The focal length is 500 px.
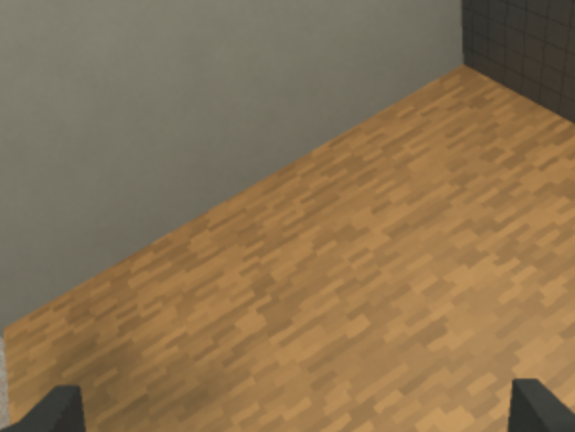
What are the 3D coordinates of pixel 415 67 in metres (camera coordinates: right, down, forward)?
(0.186, -0.216, 0.718)

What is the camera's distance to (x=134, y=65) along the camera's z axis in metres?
0.54

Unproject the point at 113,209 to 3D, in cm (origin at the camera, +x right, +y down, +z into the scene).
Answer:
(-21.6, -0.9, 63.2)

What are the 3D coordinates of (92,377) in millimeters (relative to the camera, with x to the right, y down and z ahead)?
(-217, 178, 577)

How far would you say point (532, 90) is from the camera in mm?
655

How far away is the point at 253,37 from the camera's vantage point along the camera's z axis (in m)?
0.58

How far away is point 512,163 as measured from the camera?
23.87 inches

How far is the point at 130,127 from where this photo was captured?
1.890 ft

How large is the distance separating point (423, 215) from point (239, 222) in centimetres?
23.7

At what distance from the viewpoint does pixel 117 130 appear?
0.57 meters

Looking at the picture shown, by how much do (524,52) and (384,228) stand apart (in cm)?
29.5

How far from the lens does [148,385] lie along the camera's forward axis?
21.69 inches

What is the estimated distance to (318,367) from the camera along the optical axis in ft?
1.67

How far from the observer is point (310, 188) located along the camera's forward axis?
2.214ft
